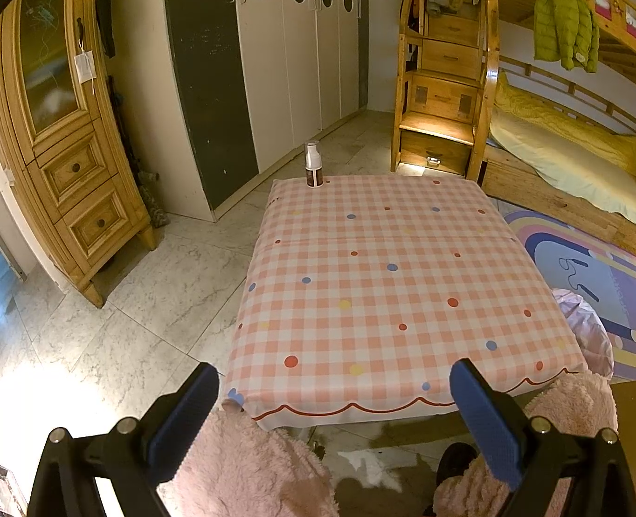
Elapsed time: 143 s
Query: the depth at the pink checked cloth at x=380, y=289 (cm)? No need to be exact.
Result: About 36 cm.
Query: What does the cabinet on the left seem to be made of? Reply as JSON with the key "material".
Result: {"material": "wood"}
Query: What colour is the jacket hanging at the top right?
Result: Yellow-green
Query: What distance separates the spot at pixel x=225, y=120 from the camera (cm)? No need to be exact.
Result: About 112 cm.
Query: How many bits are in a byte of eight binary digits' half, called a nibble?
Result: Four bits
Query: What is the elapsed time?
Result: 143 s
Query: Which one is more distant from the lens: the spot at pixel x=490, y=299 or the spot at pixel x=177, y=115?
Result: The spot at pixel x=177, y=115.
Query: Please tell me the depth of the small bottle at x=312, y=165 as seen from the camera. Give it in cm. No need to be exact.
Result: About 55 cm.
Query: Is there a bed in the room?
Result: Yes, there is a bed on the right side of the room.
